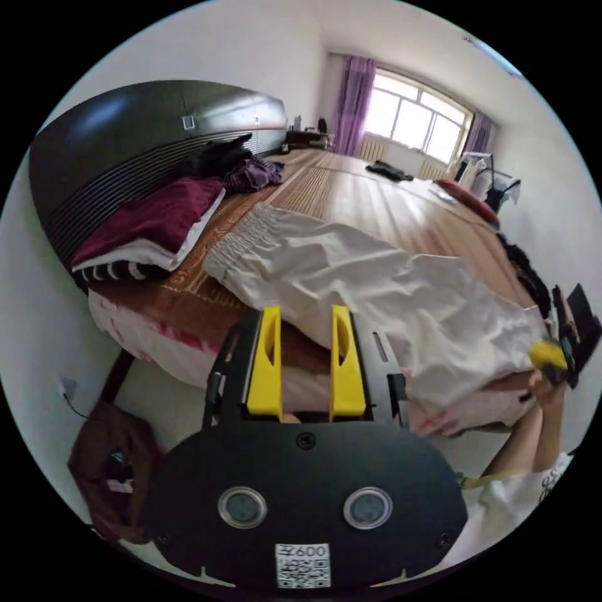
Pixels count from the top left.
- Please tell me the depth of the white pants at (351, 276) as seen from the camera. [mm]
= 443
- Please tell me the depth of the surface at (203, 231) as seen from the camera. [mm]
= 574
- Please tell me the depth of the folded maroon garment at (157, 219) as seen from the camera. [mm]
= 371
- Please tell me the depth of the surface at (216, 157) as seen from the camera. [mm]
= 730
